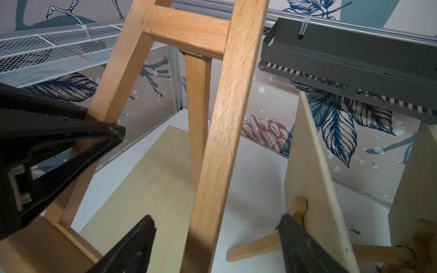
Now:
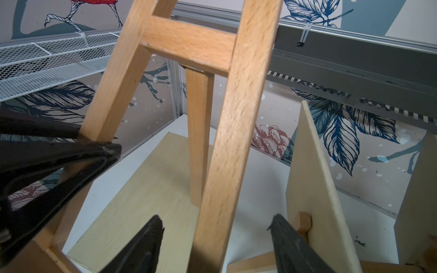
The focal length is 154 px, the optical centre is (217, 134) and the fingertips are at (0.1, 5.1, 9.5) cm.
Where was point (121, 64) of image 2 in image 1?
[126, 49]
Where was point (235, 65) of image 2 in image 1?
[229, 47]
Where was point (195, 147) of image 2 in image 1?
[195, 138]
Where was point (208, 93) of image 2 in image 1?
[206, 78]
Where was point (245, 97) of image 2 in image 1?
[238, 75]
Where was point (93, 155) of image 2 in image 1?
[101, 134]
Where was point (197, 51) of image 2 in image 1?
[195, 36]
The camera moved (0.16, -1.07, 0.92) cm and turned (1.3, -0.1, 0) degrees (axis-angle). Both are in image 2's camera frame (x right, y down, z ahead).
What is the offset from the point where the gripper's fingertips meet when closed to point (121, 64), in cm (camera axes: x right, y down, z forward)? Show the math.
Match in image 1: (126, 49)
Lens distortion: small, but non-square pixels can throw off triangulation
Depth ≈ 10.4 cm
Right of the camera ≈ -6.5 cm
Down from the camera ≈ -4.5 cm
From the fingertips = (right, down, depth) − fingertips = (-6.5, -4.5, 10.4) − (0.1, 5.1, 9.5) = (-6.6, -9.6, 0.9) cm
Between the fingers? no
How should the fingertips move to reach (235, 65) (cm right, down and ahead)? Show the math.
Match in image 1: (229, 47)
Lens distortion: small, but non-square pixels can throw off triangulation
Depth ≈ 7.9 cm
Right of the camera ≈ 0.9 cm
Down from the camera ≈ -3.3 cm
From the fingertips = (right, down, depth) − fingertips = (0.9, -3.3, 7.9) − (0.1, 5.1, 9.5) = (0.8, -8.4, -1.6) cm
Between the fingers? no
